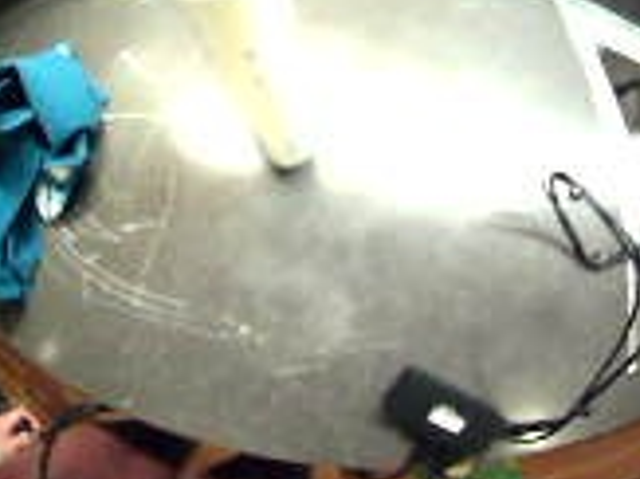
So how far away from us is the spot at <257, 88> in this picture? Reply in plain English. The z-distance from the camera to the spot at <257, 88> is 15.5cm.
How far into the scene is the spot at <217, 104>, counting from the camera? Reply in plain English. Seen from the camera, the spot at <217, 104> lies at a depth of 28.2cm.
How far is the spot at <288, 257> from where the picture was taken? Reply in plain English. From the lens, the spot at <288, 257> is about 24.1cm away.
